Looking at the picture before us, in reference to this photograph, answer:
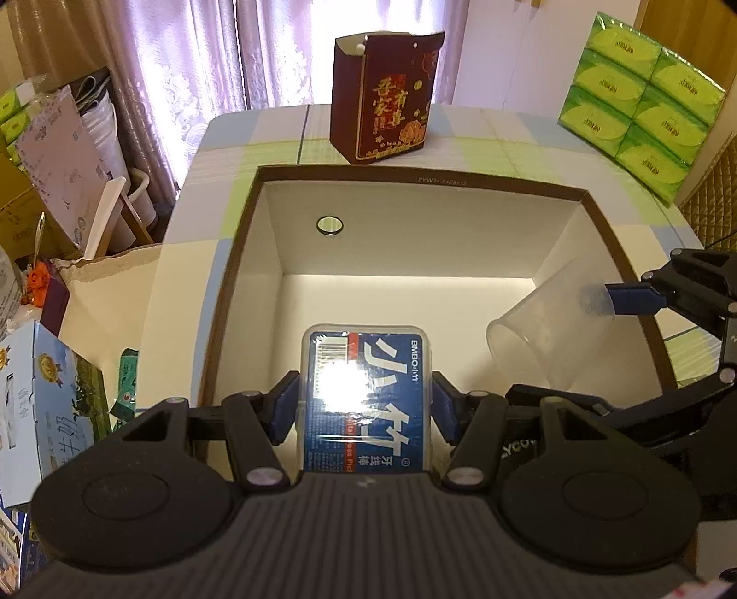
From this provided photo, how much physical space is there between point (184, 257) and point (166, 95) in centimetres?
119.5

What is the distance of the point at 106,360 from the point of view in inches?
20.13

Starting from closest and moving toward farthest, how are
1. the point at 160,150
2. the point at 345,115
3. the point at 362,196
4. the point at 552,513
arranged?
1. the point at 552,513
2. the point at 362,196
3. the point at 345,115
4. the point at 160,150

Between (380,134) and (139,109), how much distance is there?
47.88 inches

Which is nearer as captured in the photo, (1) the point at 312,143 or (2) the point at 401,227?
(2) the point at 401,227

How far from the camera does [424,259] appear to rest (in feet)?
0.928

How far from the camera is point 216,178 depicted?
373mm

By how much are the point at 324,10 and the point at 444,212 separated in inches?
45.89

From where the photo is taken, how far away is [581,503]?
4.6 centimetres

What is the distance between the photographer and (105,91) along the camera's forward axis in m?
0.780

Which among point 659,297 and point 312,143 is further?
point 312,143

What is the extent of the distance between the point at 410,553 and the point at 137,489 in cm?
5.2

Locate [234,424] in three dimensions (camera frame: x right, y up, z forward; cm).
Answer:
(-3.3, -3.3, 7.8)

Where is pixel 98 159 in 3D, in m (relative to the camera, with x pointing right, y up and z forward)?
(-0.912, 0.463, 0.837)

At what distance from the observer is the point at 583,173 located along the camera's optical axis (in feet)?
1.410

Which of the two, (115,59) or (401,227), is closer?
(401,227)

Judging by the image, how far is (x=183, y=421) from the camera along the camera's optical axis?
0.249ft

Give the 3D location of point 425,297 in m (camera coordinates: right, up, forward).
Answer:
(0.051, -0.002, 0.292)

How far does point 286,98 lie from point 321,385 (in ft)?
4.480

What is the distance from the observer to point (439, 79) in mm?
1179

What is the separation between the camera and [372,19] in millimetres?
946

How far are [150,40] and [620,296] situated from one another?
1.459m

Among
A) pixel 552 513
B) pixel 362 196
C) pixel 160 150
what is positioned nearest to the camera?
pixel 552 513
